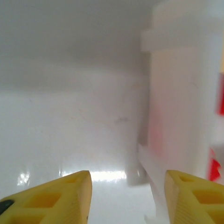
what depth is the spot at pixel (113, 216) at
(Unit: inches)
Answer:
7 in
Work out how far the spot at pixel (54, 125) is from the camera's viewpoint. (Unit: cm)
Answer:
14 cm
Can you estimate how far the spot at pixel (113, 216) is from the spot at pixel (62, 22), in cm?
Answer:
17 cm
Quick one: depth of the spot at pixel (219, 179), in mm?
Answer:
168 mm
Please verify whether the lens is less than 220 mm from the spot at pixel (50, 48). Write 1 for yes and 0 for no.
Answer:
1
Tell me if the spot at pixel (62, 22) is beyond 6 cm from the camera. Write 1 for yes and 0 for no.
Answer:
1
